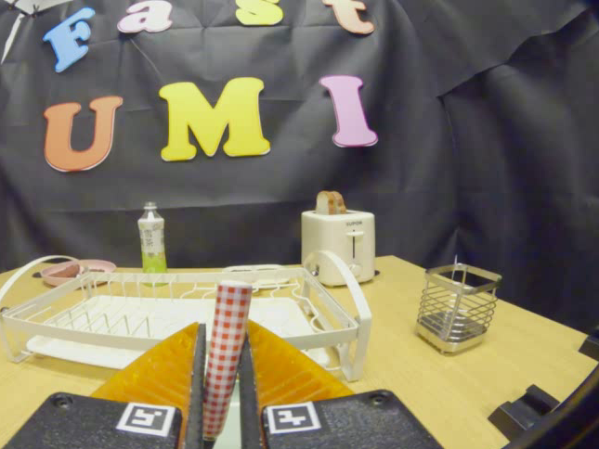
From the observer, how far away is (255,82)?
893 mm

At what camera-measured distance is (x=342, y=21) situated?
95.5cm

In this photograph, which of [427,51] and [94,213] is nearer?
[94,213]

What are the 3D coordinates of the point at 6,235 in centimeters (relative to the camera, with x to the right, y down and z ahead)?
(-100.9, 6.6, 67.4)

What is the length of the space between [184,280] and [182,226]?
1.413ft

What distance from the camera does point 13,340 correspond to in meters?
0.232

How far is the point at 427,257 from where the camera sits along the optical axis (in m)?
1.028

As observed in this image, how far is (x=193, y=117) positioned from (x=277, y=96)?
0.292 meters

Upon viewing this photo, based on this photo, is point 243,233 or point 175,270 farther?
point 243,233

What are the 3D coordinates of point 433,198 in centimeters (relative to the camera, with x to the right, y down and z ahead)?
(49.9, -10.0, 101.8)

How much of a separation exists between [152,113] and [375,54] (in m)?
0.888

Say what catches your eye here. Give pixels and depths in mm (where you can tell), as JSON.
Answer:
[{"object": "white toaster", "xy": [339, 243], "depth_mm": 611}, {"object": "white wire dish rack", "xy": [176, 315]}, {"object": "pink plate", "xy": [75, 269]}, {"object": "clear bottle", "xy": [149, 237]}, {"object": "spoon", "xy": [227, 353], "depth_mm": 101}, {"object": "wire basket", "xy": [456, 307]}]

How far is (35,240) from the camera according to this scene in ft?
2.361

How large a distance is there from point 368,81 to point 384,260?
0.722m

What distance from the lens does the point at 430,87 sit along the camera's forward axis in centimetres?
101.9

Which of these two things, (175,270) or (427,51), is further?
(427,51)

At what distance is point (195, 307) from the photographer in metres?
0.456

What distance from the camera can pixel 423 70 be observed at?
3.336 ft
